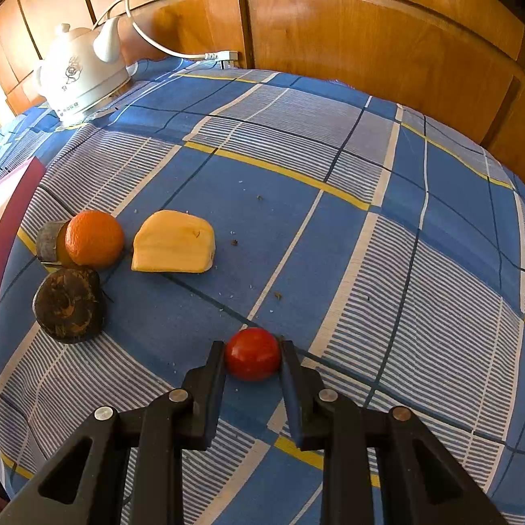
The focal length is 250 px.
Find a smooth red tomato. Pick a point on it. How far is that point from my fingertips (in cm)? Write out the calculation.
Where the fingertips would meet: at (254, 350), depth ≈ 12.9 cm
Smooth red tomato: at (252, 353), depth ≈ 10.6 cm
Ahead = object depth - fingertip depth = 10.6 - 12.9 = -2.3 cm
Right of the fingertips ≈ -0.1 cm
Down from the fingertips ≈ -0.5 cm
Total distance = sqrt(ahead^2 + right^2 + down^2) = sqrt((-2.3)^2 + (-0.1)^2 + (-0.5)^2) = 2.4 cm
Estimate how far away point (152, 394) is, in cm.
11.7
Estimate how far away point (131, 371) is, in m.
0.122
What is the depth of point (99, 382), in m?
0.119
